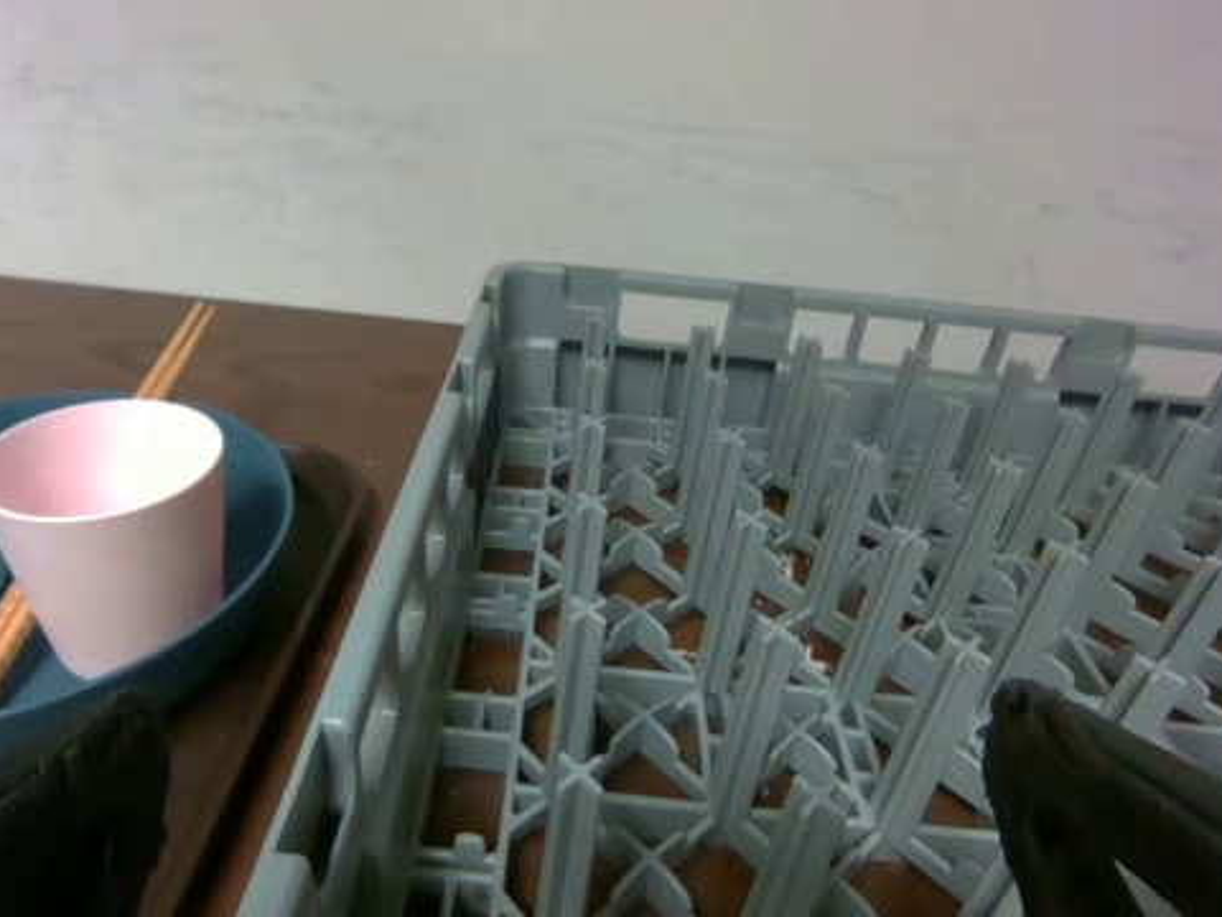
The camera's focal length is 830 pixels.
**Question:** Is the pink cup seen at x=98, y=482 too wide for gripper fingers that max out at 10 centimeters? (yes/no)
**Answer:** no

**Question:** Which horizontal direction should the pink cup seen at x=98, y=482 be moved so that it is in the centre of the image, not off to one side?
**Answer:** right

